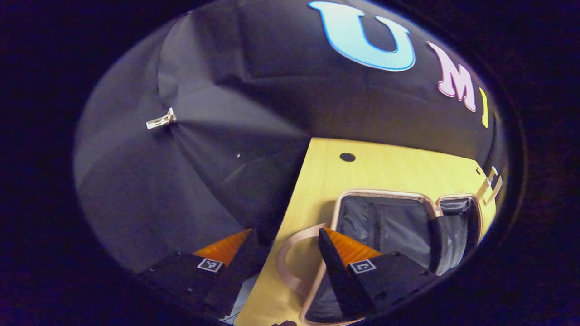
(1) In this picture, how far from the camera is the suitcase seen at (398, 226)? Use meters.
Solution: roughly 0.195 m
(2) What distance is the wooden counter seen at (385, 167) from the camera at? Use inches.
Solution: roughly 15.8 in
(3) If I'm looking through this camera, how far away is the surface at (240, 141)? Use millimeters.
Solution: roughly 463 mm
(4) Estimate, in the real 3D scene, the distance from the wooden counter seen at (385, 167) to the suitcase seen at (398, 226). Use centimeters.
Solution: roughly 25.9 cm
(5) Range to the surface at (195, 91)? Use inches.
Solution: roughly 12.2 in
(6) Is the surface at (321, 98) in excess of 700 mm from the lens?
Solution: no
